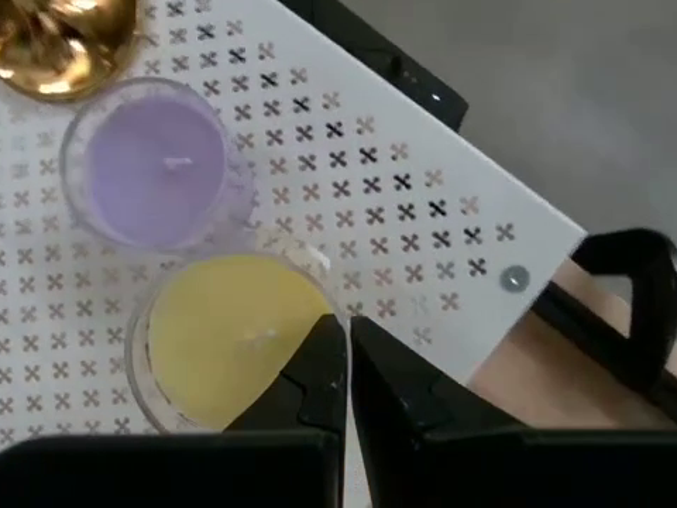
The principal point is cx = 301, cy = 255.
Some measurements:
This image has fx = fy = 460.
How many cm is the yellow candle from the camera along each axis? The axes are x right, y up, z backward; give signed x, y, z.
(-1.7, -1.3, -11.2)
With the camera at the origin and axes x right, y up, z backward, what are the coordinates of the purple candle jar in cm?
(-4.6, 2.3, -14.0)
